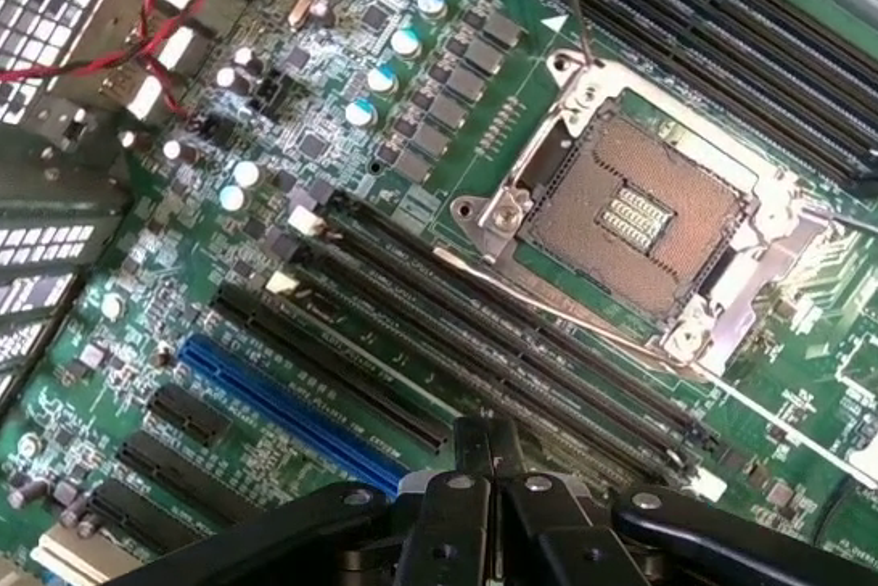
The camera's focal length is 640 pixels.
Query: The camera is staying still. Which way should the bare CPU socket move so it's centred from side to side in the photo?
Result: left
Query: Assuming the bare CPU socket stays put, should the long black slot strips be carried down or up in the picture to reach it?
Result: up
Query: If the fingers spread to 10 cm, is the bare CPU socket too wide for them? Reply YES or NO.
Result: NO
